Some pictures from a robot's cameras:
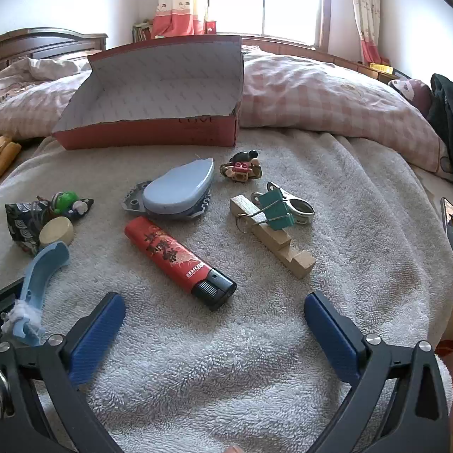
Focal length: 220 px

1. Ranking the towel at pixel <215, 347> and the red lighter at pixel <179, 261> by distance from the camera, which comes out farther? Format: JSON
{"answer": "red lighter"}
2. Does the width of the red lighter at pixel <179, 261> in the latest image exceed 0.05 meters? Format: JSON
{"answer": false}
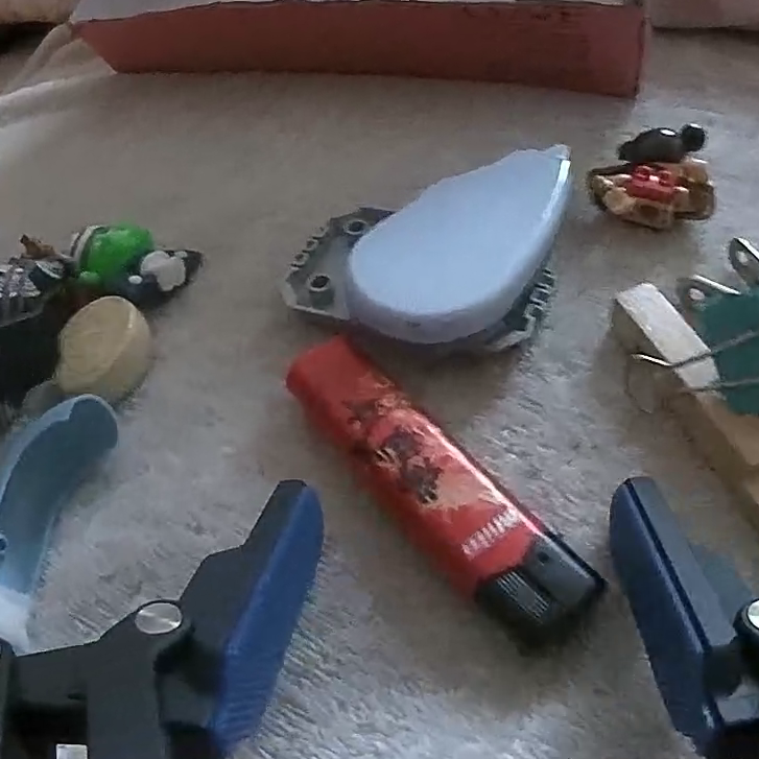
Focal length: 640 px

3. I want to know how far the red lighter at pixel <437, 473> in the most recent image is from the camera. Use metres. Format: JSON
{"answer_m": 0.122}
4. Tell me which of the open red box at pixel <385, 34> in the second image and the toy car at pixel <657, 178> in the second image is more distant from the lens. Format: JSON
{"answer": "open red box"}
